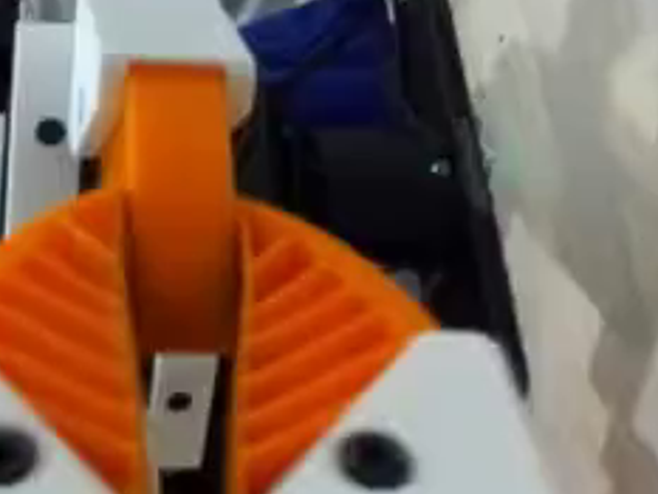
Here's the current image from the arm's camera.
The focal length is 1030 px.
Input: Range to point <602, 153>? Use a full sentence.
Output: The camera sees point <602, 153> at a depth of 36.8 centimetres.
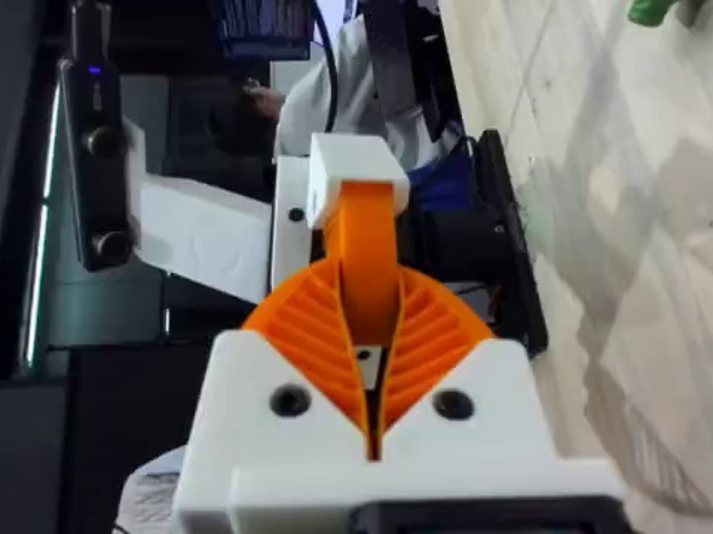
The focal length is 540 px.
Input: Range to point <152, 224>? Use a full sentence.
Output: The camera sees point <152, 224> at a depth of 31.7 centimetres.
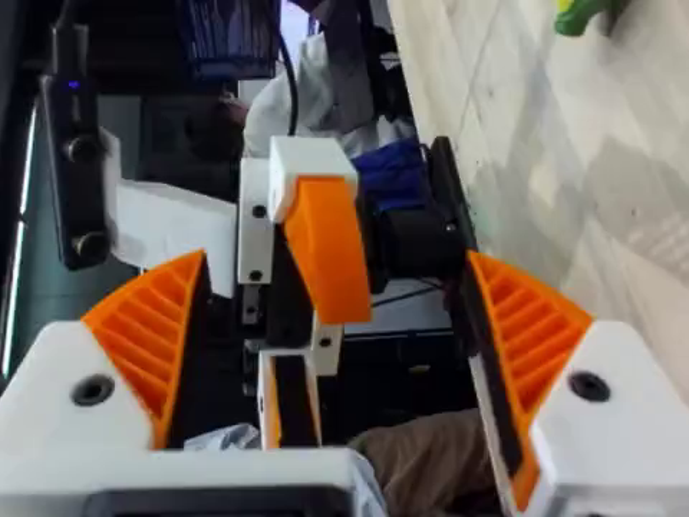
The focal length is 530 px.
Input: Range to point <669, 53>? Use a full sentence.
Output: The camera sees point <669, 53> at a depth of 23.9 centimetres.
